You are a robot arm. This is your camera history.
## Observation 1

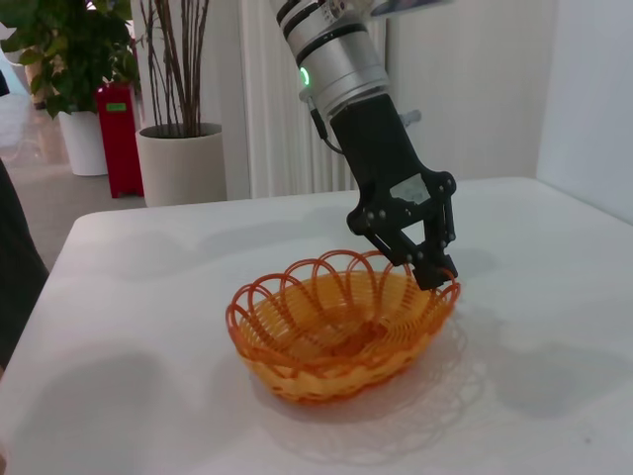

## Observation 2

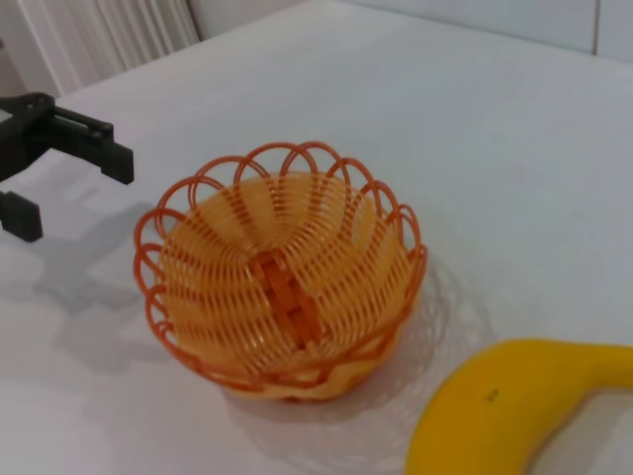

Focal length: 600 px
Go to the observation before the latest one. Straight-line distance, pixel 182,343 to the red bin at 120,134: 3004 millimetres.
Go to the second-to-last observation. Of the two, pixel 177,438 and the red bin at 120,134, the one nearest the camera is pixel 177,438.
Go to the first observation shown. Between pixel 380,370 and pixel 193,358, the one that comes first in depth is pixel 380,370.
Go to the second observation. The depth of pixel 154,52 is 1691 millimetres.
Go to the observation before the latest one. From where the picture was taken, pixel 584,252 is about 552 millimetres away.
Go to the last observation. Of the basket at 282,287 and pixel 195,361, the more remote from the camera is the basket at 282,287.
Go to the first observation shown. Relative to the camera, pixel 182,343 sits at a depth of 418 millimetres.
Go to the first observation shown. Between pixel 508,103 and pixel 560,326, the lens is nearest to pixel 560,326.
